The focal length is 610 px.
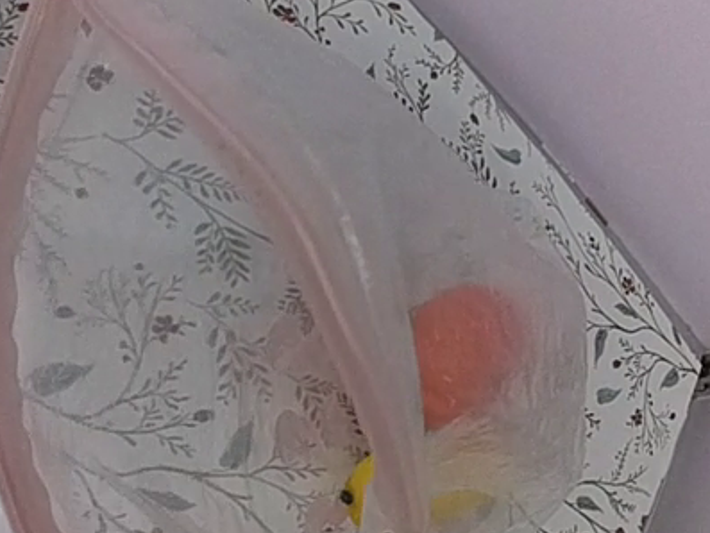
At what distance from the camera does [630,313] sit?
46.1cm

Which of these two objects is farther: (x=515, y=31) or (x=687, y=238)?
(x=687, y=238)

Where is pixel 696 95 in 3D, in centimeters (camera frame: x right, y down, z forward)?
(23.7, -11.9, 36.7)

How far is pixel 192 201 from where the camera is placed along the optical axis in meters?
0.31

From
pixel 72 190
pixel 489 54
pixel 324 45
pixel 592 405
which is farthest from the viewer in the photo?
pixel 489 54

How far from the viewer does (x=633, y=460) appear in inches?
16.72

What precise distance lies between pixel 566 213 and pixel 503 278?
0.17 metres

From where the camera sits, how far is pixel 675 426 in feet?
1.50

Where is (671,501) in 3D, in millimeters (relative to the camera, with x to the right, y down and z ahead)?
(275, 210, 459)

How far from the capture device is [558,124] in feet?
1.50

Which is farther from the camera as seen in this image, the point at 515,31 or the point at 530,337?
the point at 515,31

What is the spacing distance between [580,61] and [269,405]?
31.8 centimetres

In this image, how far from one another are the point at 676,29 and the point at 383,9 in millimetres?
208

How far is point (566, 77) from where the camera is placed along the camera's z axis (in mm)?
424

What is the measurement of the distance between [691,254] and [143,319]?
432 millimetres

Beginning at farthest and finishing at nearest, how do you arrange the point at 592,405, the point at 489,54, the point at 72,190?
the point at 489,54 → the point at 592,405 → the point at 72,190

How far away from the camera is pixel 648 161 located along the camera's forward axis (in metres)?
0.43

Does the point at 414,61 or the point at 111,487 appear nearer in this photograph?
the point at 111,487

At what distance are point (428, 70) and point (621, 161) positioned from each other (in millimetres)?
171

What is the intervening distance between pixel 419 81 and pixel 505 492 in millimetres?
278

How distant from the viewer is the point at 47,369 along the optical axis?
26.1 centimetres

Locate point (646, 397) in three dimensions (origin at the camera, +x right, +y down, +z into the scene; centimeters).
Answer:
(23.5, 10.8, 44.7)

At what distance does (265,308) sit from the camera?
319mm
